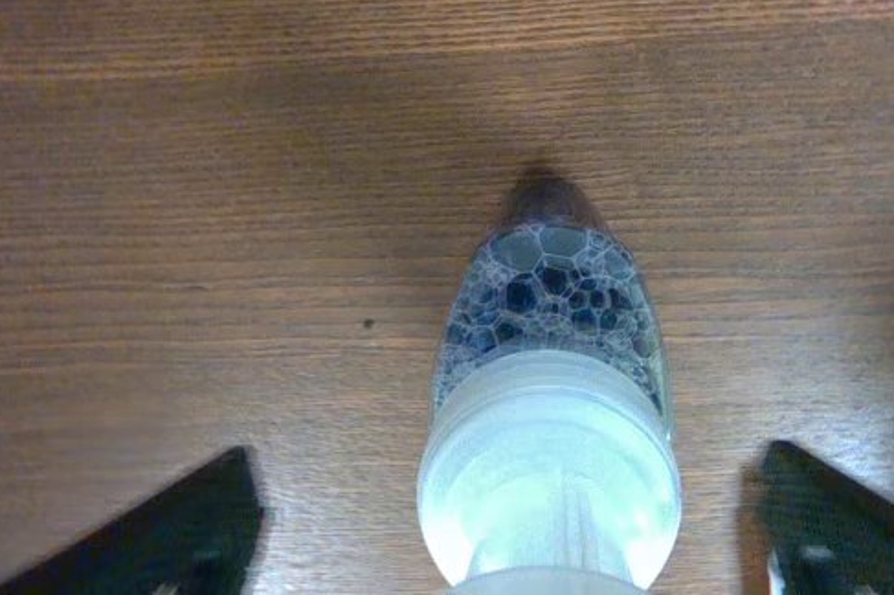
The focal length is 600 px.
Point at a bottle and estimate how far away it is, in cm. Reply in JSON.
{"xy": [549, 472], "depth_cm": 8.3}
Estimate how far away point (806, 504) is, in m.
0.08
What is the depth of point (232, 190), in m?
0.21
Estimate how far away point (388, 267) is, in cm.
21.4
